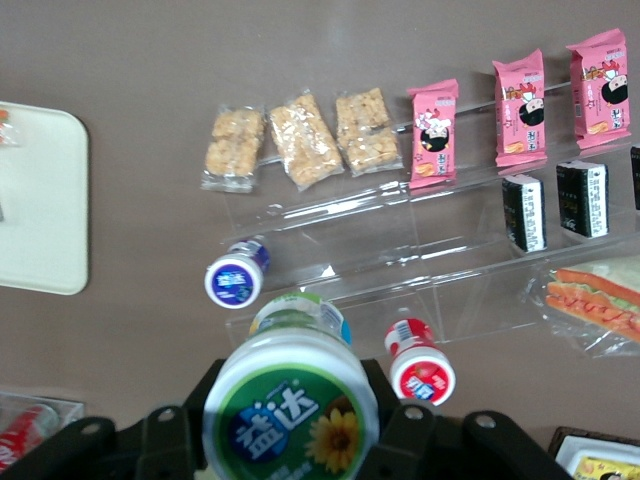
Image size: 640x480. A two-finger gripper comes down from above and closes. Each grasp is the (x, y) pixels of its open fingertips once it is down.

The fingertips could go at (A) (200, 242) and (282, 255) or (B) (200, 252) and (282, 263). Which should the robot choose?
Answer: B

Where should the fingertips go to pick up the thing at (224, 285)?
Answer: [[210, 252], [268, 295]]

